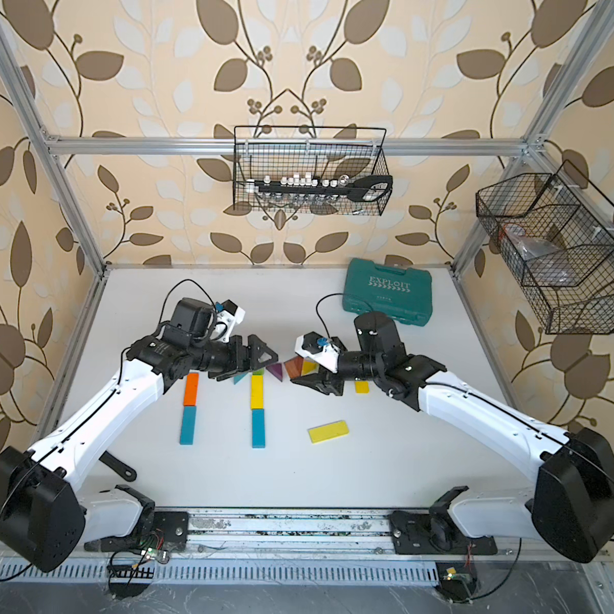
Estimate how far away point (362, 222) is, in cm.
113.6
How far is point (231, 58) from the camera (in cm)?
80.0
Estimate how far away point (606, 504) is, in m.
0.432
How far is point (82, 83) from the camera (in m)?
0.848
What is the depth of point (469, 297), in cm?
121.7
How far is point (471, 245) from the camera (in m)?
1.176
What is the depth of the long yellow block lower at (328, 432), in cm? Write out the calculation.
Opposite edges: (308, 437), (347, 426)
Physical size ≈ 9.6 cm
Size in pixels = √((347 - 308)² + (437 - 426)²) = 41 px
Focal length ≈ 380 px
Distance from the camera = focal length × physical size / size in pixels = 380 × 9.6 / 41 = 89.0 cm
